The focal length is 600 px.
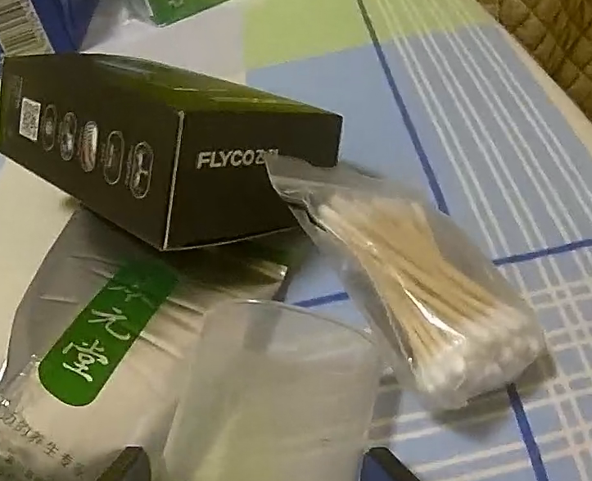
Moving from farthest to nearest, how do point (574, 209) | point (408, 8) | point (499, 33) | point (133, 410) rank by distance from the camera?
point (408, 8), point (499, 33), point (574, 209), point (133, 410)

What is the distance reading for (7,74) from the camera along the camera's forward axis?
23.8 cm

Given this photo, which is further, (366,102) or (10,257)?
(366,102)

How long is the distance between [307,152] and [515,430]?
0.383ft

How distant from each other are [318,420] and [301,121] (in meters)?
0.102

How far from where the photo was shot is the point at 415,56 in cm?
32.2

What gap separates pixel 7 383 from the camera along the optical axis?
15.9 cm

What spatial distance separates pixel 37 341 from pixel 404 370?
0.355 feet

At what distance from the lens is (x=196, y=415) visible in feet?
0.550

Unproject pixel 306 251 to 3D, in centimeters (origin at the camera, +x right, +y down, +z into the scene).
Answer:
(0.4, 0.4, 23.0)

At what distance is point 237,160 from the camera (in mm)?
194

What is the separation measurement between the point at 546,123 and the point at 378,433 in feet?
0.563

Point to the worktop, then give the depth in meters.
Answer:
(544, 174), 0.242 meters

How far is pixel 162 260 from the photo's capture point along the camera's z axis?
205 millimetres

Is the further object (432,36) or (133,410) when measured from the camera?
(432,36)

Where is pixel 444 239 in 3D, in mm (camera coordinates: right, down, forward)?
(47, -1, 192)

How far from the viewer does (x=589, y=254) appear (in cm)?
20.9

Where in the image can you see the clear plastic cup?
[271, 445]

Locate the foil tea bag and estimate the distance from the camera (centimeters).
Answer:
(87,369), 16.3 centimeters

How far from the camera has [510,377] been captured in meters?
0.164
